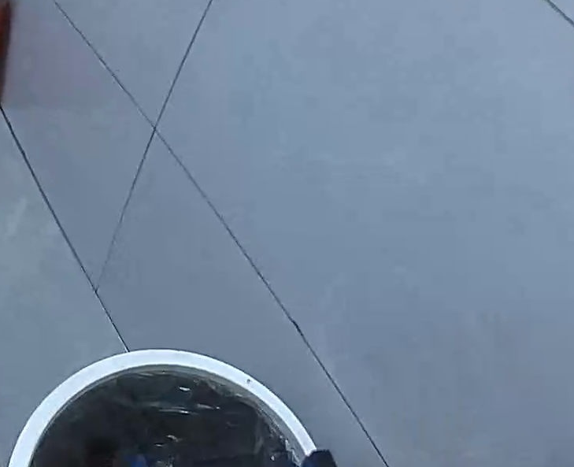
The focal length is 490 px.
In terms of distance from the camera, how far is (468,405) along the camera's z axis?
0.962ft

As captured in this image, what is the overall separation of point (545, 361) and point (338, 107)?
0.205 metres

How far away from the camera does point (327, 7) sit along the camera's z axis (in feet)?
0.993

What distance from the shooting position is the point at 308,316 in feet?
1.254

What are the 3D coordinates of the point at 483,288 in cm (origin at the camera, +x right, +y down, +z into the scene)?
(11.8, 2.8, 27.4)

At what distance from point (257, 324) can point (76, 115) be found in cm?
37.9

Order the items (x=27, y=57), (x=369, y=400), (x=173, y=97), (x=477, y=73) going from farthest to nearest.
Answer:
(x=27, y=57), (x=173, y=97), (x=369, y=400), (x=477, y=73)

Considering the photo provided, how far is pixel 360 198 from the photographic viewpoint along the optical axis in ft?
1.061

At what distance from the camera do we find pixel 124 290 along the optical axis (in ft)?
1.960

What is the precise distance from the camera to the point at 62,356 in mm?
576

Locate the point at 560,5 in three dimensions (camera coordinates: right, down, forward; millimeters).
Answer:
(143, -126, 204)

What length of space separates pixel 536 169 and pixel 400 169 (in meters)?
0.088

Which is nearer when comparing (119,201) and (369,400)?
(369,400)

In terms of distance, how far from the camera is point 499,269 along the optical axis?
0.264m

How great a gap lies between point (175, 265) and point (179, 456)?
0.198 m

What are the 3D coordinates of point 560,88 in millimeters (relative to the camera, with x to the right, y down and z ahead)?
(143, -82, 217)

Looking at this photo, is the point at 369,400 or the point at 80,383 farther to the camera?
the point at 369,400

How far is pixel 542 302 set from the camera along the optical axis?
24.8 cm

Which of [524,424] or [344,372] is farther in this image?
[344,372]

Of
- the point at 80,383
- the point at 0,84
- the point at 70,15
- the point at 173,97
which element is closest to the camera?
the point at 80,383

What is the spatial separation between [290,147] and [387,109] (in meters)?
0.088

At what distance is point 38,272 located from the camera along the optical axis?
25.14 inches

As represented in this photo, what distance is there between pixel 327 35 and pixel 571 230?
0.193 meters
